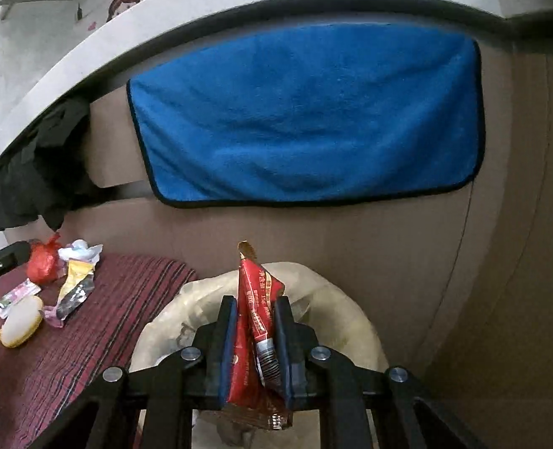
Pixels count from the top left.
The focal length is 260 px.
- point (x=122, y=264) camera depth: 352 mm
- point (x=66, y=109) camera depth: 222 mm
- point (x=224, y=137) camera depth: 232 mm
